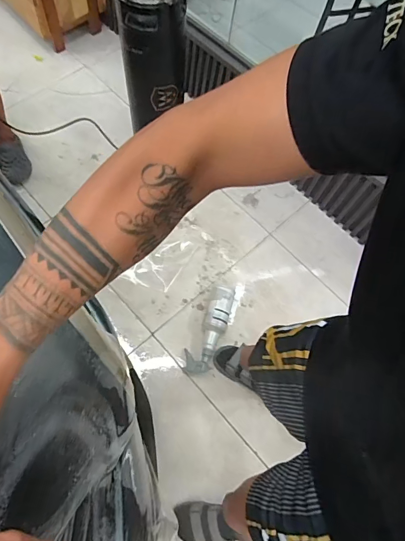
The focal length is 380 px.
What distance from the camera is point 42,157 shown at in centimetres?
161.2

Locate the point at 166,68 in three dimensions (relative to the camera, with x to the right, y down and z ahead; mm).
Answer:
(-125, -684, 1270)

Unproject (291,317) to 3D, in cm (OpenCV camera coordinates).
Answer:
(32.7, 17.6, 145.2)

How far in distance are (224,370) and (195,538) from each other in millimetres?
484

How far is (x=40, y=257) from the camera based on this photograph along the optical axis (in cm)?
26.8

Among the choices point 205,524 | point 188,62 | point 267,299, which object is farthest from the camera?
point 188,62

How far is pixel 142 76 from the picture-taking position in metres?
1.278

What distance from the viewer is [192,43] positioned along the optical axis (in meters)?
1.604

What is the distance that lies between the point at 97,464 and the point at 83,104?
72.44 inches

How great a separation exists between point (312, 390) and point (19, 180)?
56.16 inches

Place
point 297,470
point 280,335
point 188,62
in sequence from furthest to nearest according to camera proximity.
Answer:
point 188,62 > point 280,335 > point 297,470

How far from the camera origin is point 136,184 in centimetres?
26.1

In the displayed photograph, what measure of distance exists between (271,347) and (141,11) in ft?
3.385

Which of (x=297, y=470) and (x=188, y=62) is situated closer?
(x=297, y=470)

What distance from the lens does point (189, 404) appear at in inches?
50.17

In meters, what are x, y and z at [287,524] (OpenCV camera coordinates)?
(0.115, 0.345, 0.536)

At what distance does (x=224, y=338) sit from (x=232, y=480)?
17.20 inches

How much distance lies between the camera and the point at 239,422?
128.1 cm

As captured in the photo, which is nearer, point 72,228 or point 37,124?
point 72,228

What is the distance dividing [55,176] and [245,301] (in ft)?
3.122

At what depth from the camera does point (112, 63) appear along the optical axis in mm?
1827

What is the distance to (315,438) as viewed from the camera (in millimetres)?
536

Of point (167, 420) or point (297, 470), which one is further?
point (167, 420)
